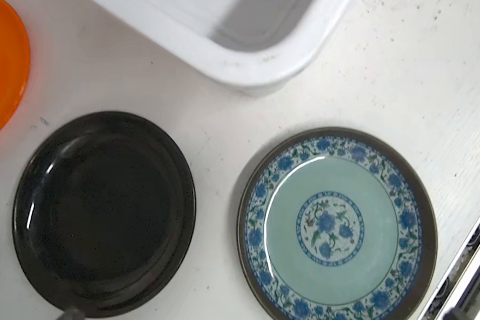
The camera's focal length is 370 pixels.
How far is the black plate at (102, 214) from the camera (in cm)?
30.7
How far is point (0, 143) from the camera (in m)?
0.329
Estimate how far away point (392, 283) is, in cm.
28.1
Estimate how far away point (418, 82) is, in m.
0.314
